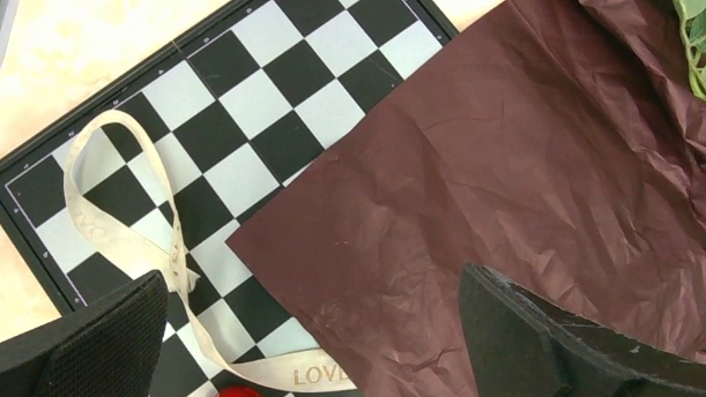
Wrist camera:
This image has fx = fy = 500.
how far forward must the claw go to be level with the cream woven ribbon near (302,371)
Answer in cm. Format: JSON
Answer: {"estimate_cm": 4.1}
